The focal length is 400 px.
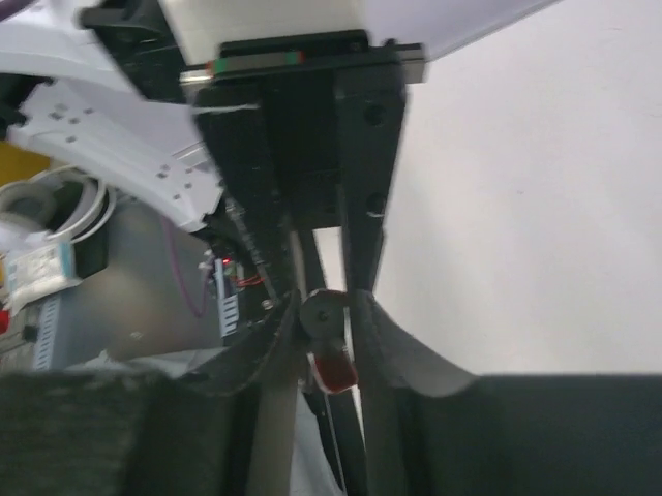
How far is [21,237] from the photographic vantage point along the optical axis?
27.31 inches

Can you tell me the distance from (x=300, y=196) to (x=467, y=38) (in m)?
0.655

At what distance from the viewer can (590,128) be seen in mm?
504

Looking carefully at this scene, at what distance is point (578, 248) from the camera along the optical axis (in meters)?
0.445

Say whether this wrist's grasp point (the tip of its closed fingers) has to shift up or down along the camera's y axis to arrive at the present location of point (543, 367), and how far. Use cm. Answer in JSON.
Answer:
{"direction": "down", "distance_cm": 9.8}

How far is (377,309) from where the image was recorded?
12.3cm

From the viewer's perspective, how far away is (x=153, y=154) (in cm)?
42.8

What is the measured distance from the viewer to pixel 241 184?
0.457 ft

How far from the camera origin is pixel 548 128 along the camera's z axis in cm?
52.6

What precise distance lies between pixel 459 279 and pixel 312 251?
0.204 metres

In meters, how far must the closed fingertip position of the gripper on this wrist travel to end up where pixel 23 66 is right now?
0.299

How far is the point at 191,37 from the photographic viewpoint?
125 millimetres

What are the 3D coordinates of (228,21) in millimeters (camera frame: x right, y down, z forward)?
(-32, -71, 122)

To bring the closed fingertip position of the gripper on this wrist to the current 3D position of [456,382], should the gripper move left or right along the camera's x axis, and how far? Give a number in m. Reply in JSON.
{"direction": "right", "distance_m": 0.023}

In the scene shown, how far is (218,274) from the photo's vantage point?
62.1 cm

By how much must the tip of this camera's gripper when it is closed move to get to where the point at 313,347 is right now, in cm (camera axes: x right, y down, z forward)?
(-0.5, 1.7, 0.0)

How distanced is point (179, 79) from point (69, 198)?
71.9 cm

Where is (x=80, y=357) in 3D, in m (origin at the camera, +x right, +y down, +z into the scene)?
(-0.407, 0.167, 0.645)

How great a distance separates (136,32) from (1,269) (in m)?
0.785

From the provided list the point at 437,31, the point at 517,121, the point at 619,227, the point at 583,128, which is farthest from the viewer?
the point at 437,31

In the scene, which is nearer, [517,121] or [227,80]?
[227,80]

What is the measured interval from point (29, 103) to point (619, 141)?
629 mm

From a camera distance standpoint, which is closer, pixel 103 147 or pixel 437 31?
pixel 103 147

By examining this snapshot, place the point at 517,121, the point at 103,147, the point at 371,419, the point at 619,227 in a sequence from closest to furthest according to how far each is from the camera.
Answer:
the point at 371,419, the point at 103,147, the point at 619,227, the point at 517,121

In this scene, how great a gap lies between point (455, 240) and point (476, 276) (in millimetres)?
55

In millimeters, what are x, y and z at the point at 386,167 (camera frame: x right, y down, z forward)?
(19, -29, 139)

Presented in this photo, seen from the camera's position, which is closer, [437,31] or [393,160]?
[393,160]
